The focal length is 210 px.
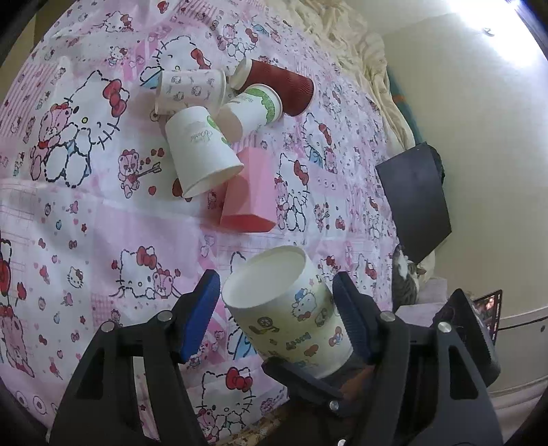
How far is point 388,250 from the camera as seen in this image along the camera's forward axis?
2.011 feet

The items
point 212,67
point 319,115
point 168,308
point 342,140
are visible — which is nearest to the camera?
point 168,308

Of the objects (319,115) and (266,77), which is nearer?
(266,77)

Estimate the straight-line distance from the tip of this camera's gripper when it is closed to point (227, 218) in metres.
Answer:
0.119

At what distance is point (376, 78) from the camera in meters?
0.998

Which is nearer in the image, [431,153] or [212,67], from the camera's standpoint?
[212,67]

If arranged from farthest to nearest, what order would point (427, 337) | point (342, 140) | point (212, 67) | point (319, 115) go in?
point (342, 140) → point (319, 115) → point (212, 67) → point (427, 337)

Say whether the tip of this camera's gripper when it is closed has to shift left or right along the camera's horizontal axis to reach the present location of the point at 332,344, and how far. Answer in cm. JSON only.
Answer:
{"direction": "right", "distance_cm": 3.3}

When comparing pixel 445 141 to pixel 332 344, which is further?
pixel 445 141

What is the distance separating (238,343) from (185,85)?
0.297 meters

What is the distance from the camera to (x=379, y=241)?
1.881 feet

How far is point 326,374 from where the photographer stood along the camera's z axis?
0.333 ft

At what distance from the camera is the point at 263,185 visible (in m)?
0.242

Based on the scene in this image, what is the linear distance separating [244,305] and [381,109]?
3.865 feet

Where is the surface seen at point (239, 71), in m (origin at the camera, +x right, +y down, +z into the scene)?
(-0.057, -0.236, 0.271)

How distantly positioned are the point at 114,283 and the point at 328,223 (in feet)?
1.242

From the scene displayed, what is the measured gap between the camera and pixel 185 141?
7.01 inches

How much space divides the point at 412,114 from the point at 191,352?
1.446 meters

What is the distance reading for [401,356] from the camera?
4.9 centimetres

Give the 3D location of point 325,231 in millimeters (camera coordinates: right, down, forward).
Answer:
(98, 22, 408)

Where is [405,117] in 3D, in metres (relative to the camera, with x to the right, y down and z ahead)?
(0.787, -0.621, 0.996)

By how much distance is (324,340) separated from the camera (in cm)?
10.0

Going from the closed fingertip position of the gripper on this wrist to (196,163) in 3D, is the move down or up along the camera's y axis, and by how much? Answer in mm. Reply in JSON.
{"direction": "up", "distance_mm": 86}

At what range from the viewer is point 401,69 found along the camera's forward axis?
1.012 meters

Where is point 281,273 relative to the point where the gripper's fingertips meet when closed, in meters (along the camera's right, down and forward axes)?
(0.003, -0.007, -0.023)

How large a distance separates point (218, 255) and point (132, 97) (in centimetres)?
22.2

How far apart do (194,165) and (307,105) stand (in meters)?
0.246
